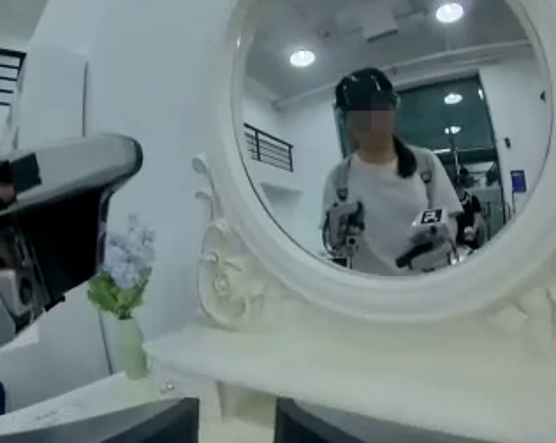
At what distance from the camera does the point at (299, 282) appear?
(a) 194 mm
(b) 369 mm
b
Please tell me the depth of the point at (143, 183) as seen from the camera.
(a) 631 mm
(b) 1258 mm
(c) 891 mm
a
Less than 190 mm from the camera: is that where the point at (122, 313) is?
(a) Yes
(b) No
b
